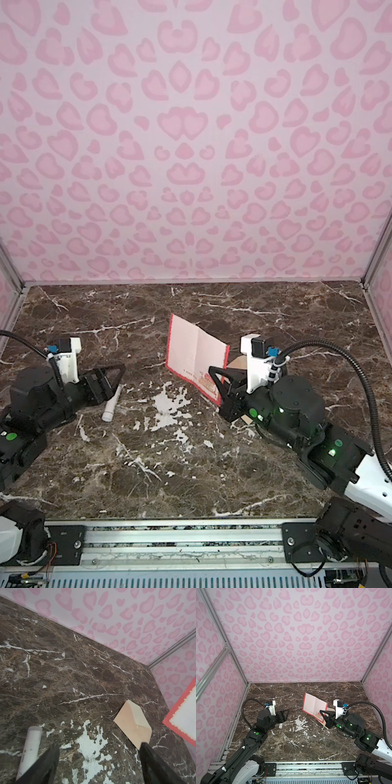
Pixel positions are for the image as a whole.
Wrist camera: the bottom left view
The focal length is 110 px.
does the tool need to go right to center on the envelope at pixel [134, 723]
Yes.

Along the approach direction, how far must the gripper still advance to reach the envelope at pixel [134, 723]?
0.242 meters from the fingertips.

